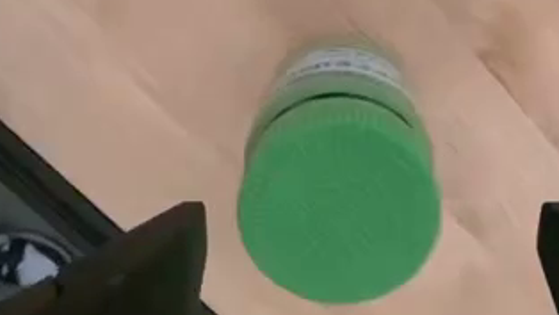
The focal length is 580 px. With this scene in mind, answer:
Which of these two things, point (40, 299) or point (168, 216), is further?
point (168, 216)

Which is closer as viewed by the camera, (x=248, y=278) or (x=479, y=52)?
(x=479, y=52)

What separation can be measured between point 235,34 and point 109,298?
0.150 meters

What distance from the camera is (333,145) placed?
0.119m

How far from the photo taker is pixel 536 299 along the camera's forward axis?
23.2cm

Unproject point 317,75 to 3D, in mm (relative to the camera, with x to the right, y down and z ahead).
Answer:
(10, -21, 144)

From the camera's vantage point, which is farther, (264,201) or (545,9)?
(545,9)

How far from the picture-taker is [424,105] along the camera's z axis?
0.686 feet

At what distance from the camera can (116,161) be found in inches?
9.09

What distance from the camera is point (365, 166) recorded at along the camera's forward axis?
0.392ft

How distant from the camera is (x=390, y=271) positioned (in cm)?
12.6

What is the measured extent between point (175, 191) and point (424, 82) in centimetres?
10.5

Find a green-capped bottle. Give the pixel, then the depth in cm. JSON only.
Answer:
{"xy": [340, 193], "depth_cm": 12.1}

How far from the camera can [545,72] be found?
0.655 ft

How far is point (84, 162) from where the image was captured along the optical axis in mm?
233

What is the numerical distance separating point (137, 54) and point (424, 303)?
15.1 centimetres

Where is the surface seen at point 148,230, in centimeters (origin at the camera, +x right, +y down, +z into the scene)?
(-2.0, 1.1, 9.4)
